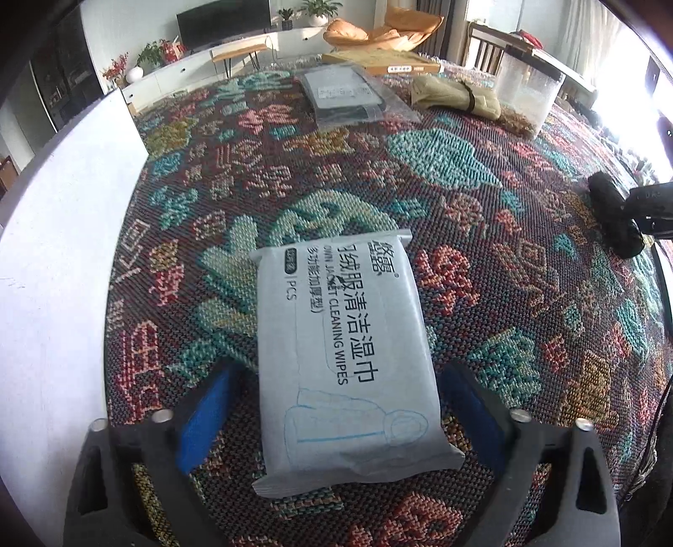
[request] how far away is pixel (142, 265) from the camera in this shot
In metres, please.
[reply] 0.139
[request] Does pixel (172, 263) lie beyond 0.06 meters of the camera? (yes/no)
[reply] Yes
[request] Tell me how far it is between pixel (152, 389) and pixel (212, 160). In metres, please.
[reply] 0.186
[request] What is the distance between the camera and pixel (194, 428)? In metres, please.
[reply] 0.067
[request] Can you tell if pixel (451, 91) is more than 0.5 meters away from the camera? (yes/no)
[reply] No
